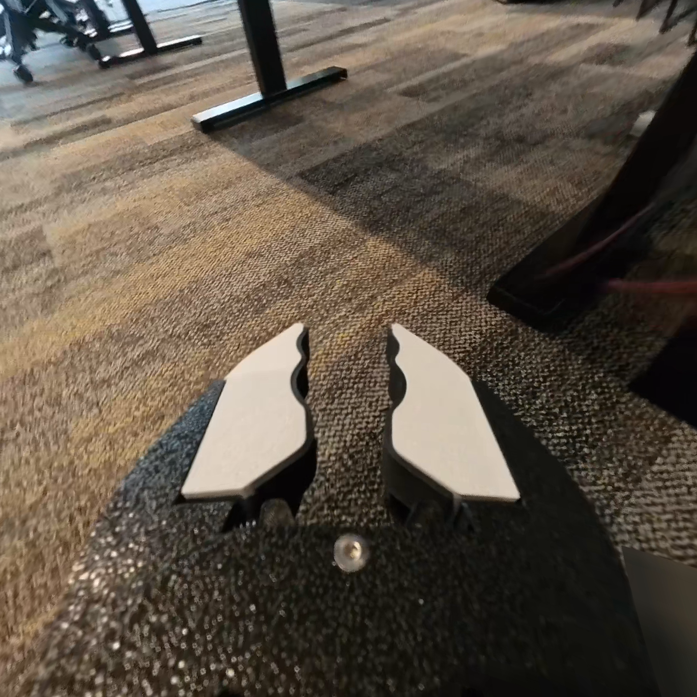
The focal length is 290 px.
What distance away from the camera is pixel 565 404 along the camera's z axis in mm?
311

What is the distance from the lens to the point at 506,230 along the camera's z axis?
0.485m

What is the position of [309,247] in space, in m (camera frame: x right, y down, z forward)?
(-0.067, -0.176, 0.510)

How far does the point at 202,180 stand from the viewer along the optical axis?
0.695 metres

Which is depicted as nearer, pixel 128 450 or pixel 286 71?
pixel 128 450

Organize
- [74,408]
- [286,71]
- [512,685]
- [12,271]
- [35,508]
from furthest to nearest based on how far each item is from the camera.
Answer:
[286,71] → [12,271] → [74,408] → [35,508] → [512,685]

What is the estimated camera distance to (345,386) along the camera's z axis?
34.8cm

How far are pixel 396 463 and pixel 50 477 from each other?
16.99 inches

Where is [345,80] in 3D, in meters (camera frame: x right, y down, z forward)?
(-0.010, -0.953, 1.041)

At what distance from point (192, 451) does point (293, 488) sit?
26mm

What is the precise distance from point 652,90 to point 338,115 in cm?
81.7

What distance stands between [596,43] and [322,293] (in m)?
1.443

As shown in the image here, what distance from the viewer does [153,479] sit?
0.211ft

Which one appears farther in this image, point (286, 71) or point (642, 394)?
point (286, 71)

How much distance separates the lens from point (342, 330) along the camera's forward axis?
397mm

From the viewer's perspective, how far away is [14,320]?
0.469m

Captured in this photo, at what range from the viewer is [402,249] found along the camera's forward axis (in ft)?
1.584
